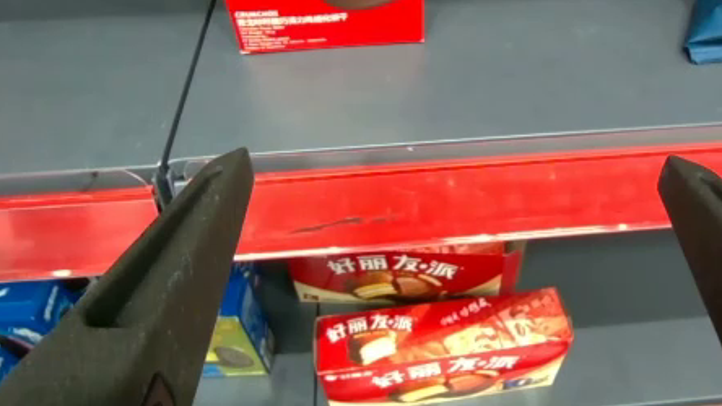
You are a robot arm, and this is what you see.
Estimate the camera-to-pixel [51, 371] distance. 7.4 cm
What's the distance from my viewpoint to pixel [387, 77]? 26.3 cm
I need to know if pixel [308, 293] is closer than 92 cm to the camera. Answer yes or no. Yes
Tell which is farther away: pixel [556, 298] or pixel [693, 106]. Pixel [556, 298]
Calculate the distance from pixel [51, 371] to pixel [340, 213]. 16.0 cm
